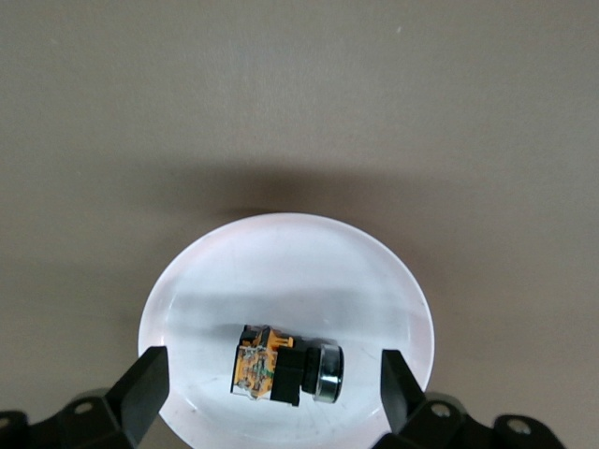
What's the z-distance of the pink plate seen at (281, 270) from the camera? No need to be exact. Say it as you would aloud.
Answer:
Twenty-three centimetres.
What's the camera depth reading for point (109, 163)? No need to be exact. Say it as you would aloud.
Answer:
Twenty-two centimetres.
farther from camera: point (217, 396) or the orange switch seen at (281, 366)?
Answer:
Point (217, 396).
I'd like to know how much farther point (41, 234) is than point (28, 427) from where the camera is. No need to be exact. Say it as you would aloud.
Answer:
Twelve centimetres.
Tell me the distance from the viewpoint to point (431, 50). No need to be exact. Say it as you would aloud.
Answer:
Twenty-one centimetres.
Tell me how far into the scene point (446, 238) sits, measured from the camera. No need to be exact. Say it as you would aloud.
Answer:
Twenty-three centimetres.
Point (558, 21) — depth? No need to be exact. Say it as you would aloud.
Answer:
Twenty centimetres.
